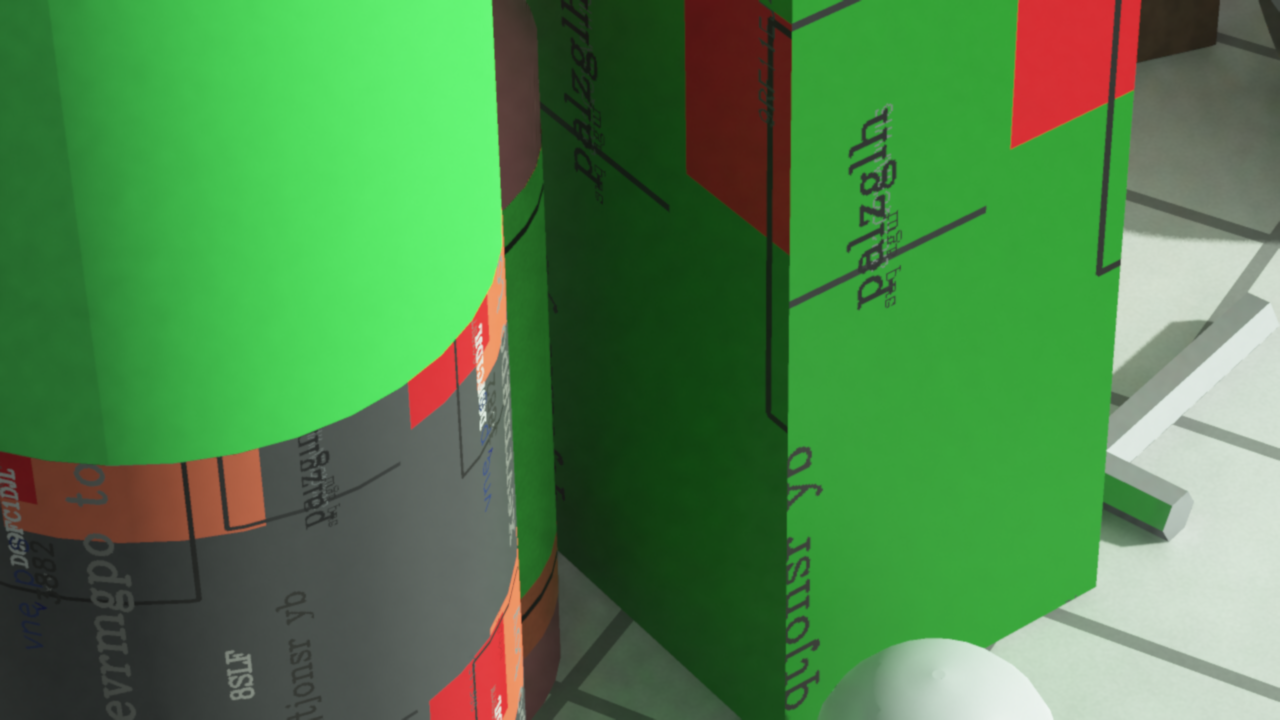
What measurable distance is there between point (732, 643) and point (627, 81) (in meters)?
0.101

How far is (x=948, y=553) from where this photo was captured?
66.8cm

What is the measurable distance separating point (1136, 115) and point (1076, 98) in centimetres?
18.3

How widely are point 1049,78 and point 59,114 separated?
204 mm

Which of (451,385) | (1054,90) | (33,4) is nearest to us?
(33,4)

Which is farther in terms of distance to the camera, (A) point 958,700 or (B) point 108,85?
(A) point 958,700

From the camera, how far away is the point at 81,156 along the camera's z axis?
464mm

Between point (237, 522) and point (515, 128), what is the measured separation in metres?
0.120

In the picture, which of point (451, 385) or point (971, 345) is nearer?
point (451, 385)

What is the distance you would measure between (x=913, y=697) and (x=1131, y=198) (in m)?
0.187

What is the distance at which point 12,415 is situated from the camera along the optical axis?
49.1cm

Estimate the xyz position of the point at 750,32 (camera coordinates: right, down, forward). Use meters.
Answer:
(0.016, -0.047, 0.586)

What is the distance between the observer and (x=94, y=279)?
0.475 metres

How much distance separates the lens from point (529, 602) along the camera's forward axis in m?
0.663

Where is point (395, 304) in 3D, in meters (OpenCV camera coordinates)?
(-0.030, -0.007, 0.495)

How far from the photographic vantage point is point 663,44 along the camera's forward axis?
60.8 centimetres

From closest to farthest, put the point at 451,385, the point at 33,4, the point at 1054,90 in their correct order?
the point at 33,4
the point at 451,385
the point at 1054,90

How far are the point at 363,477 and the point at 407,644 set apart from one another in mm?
32

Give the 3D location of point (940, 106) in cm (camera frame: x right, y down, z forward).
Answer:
(4.4, -3.7, 60.6)

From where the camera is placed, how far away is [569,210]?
2.147ft

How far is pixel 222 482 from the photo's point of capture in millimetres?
497

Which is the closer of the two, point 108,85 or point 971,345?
point 108,85

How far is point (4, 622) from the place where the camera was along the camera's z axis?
516mm
